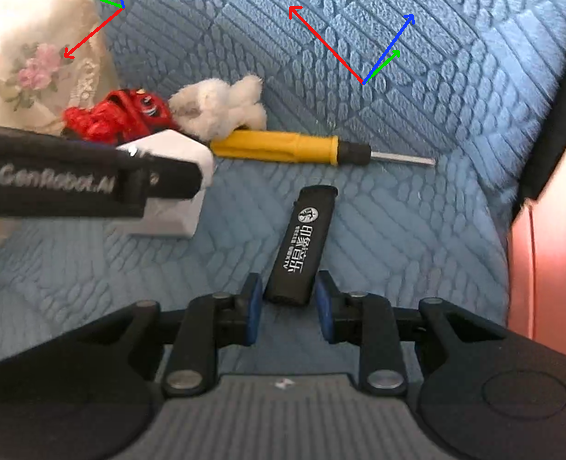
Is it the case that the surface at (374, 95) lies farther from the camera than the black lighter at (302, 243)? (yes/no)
yes
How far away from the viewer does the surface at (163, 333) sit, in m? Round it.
0.09
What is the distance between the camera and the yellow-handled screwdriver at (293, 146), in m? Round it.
0.21
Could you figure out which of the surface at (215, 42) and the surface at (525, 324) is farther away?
surface at (215, 42)
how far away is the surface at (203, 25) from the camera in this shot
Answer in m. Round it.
0.20
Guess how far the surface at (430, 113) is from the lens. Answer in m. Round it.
0.19
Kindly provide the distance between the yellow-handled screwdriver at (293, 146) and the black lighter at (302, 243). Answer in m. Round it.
0.07
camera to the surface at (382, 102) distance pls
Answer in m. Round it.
0.20
